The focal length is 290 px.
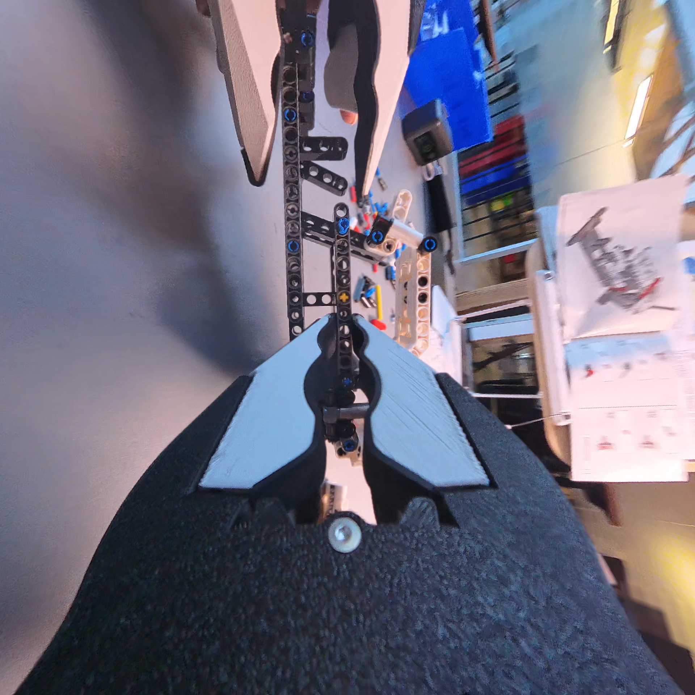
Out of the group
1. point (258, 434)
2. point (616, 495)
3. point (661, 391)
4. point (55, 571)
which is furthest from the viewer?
point (616, 495)

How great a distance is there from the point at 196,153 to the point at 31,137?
72mm

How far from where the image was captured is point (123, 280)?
12.9 cm

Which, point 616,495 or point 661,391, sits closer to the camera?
point 661,391

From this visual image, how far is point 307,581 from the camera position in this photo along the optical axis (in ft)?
0.151

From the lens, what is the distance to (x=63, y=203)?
115 mm

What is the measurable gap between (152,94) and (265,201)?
0.244ft

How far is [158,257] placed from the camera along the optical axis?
14.2 cm

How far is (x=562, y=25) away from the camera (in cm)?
392.6

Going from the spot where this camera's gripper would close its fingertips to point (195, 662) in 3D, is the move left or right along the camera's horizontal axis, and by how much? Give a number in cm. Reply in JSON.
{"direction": "left", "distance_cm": 2.0}

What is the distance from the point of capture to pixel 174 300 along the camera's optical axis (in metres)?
0.146

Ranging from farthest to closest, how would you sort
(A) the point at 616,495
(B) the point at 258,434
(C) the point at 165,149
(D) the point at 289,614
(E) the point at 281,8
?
1. (A) the point at 616,495
2. (C) the point at 165,149
3. (E) the point at 281,8
4. (B) the point at 258,434
5. (D) the point at 289,614

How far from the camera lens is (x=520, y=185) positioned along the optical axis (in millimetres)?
4155

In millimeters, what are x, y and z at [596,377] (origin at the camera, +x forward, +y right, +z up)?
(379, 324, -39)

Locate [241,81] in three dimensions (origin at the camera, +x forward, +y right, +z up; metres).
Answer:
(0.116, -0.042, 0.106)

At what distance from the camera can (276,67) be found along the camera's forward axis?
0.394ft

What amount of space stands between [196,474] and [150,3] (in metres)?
0.236

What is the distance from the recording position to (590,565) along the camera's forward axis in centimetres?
5.1

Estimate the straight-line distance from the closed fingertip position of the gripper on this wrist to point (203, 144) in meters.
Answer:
0.135

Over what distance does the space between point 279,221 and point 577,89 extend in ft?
18.464

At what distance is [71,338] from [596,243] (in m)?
0.533

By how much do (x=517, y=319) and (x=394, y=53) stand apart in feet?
13.093

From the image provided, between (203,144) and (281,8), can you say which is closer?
(281,8)

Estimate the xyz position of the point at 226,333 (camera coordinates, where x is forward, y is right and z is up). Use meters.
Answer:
(0.168, -0.070, 0.008)

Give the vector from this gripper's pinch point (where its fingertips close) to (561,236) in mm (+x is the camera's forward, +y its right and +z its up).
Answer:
(247, 294, 137)

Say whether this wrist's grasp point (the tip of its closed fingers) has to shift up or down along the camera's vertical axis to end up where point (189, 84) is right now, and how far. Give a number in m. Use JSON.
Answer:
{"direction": "up", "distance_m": 0.136}

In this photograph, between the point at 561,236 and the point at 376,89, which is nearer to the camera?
the point at 376,89
